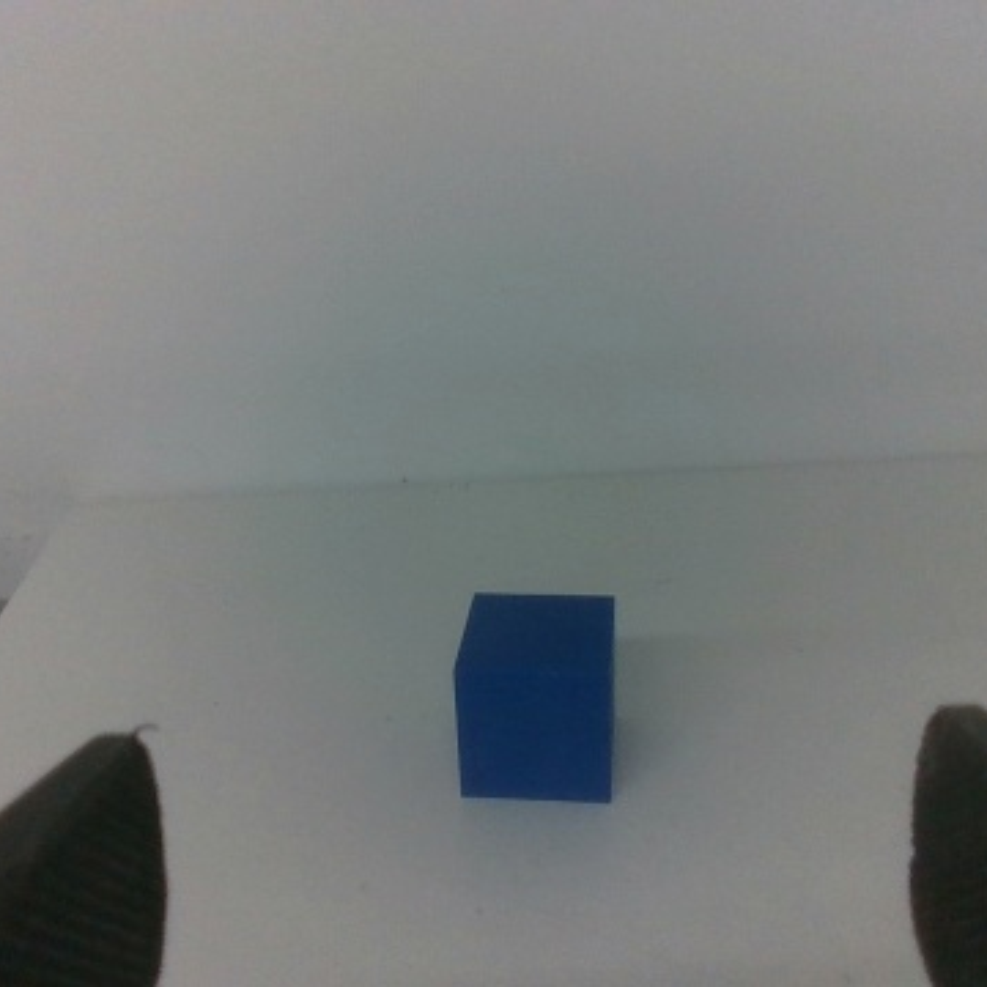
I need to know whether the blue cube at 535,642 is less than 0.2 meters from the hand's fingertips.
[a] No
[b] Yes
[a]
